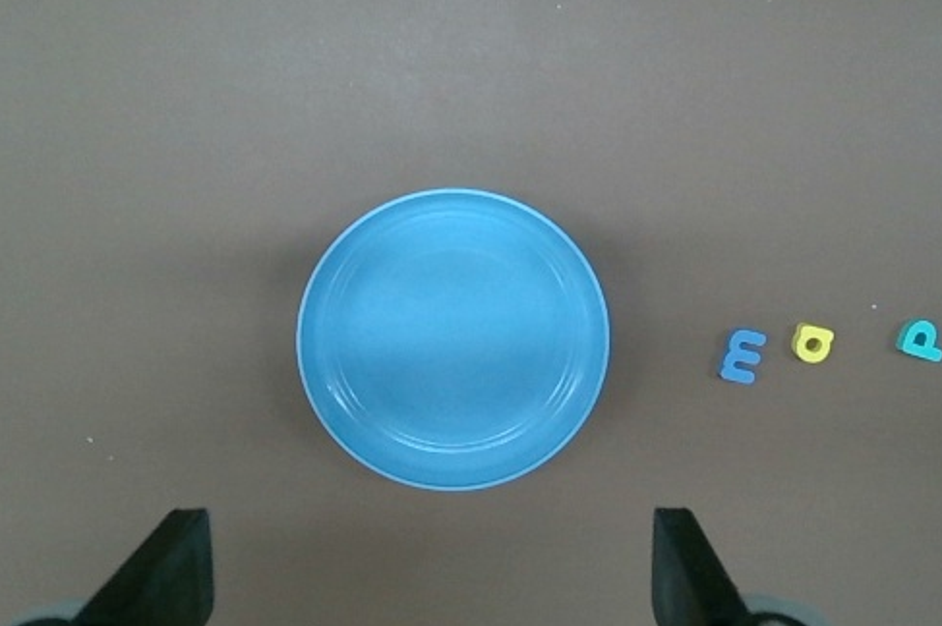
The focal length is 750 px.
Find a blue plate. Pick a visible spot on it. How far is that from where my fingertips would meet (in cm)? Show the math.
Where the fingertips would meet: pixel (434, 525), depth ≈ 16.4 cm
Blue plate: pixel (451, 339), depth ≈ 49.4 cm
Ahead = object depth − fingertip depth = 49.4 − 16.4 = 33.0 cm
Right of the fingertips ≈ -1.0 cm
Down from the fingertips ≈ 0.1 cm
Straight-line distance = √(ahead² + right² + down²) = √(33.0² + (-1.0)² + 0.1²) = 33.0 cm
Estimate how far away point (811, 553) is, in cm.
54.2
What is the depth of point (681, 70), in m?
0.483
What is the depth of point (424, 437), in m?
0.501
